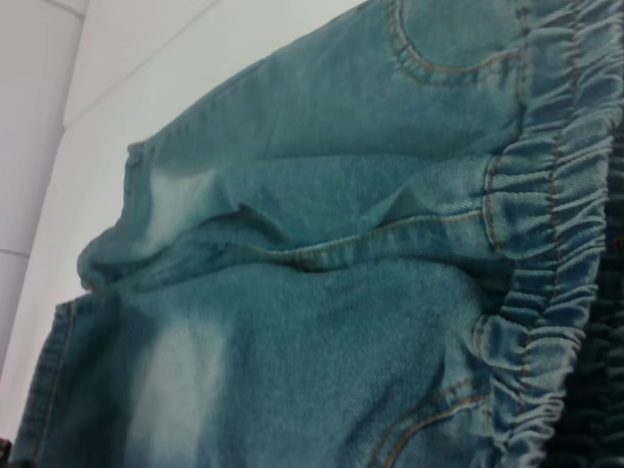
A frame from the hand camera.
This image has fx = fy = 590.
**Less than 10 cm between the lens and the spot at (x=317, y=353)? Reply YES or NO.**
NO

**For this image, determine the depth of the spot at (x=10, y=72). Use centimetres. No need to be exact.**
88 cm

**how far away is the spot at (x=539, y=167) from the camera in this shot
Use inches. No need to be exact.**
9 in

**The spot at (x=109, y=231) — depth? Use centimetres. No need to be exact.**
55 cm

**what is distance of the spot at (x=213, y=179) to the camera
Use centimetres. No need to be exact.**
39 cm

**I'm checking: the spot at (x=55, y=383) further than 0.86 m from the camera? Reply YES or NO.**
NO

